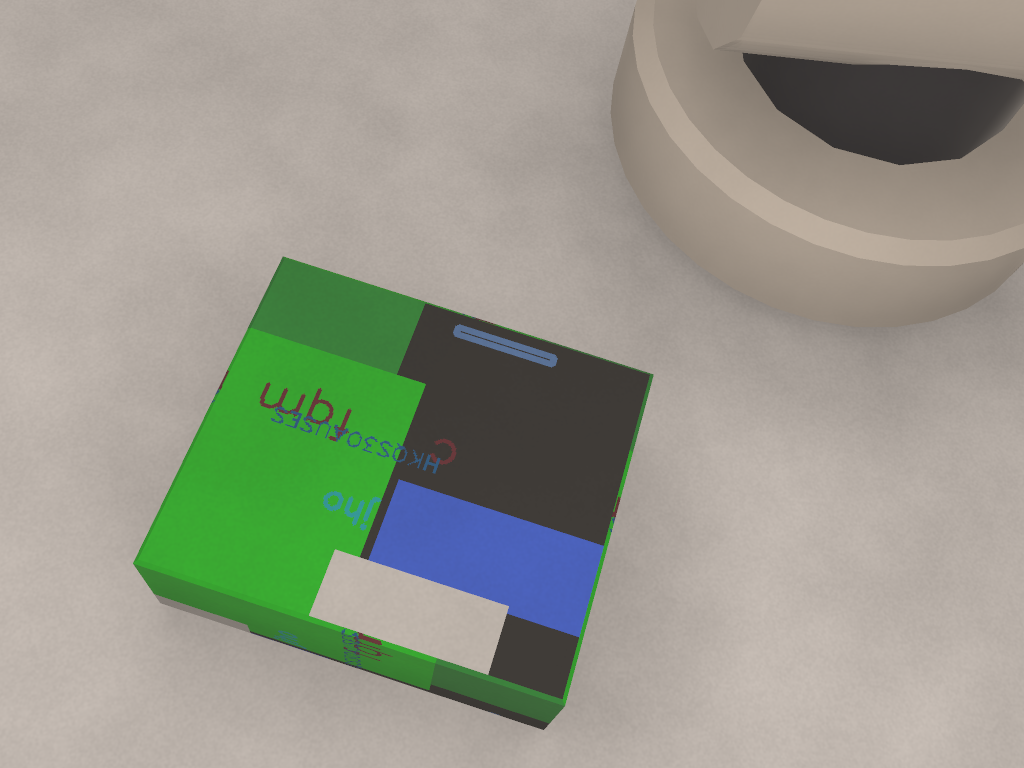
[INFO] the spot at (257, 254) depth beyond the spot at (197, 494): 2.2 in
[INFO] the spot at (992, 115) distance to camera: 9.0 in
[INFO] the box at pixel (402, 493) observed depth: 7.8 in
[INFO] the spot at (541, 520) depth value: 7.8 in
